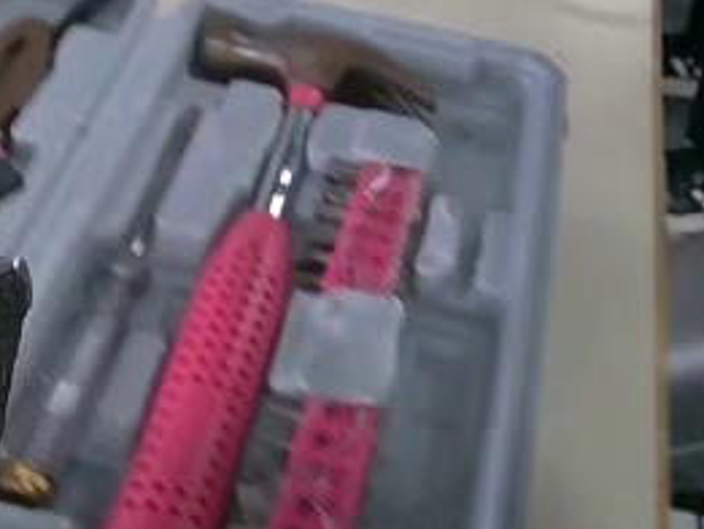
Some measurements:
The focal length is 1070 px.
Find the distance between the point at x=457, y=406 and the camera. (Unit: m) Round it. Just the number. 0.26
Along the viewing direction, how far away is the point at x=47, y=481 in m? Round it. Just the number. 0.22
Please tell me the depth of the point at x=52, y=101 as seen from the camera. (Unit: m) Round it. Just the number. 0.29
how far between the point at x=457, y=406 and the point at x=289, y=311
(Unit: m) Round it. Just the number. 0.05
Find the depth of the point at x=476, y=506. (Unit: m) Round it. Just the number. 0.24
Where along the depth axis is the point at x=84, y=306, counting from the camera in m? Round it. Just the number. 0.25
